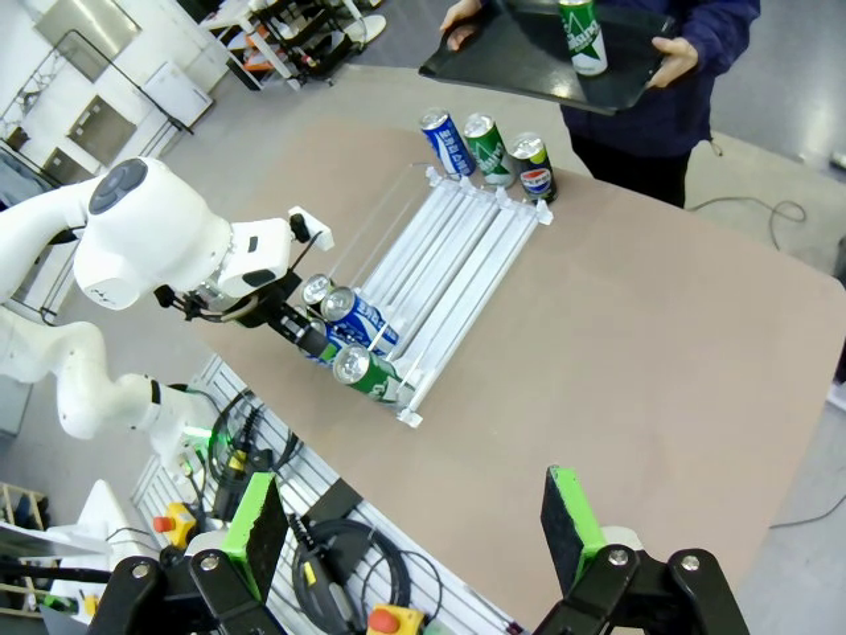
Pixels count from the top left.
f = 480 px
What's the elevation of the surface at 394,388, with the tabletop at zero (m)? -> approximately 0.061 metres
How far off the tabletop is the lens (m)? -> approximately 0.599 metres
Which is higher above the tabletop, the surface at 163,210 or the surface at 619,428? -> the surface at 163,210
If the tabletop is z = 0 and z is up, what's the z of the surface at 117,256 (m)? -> approximately 0.424 metres
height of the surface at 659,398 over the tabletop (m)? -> approximately 0.000 metres
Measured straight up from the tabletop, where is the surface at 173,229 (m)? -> approximately 0.405 metres
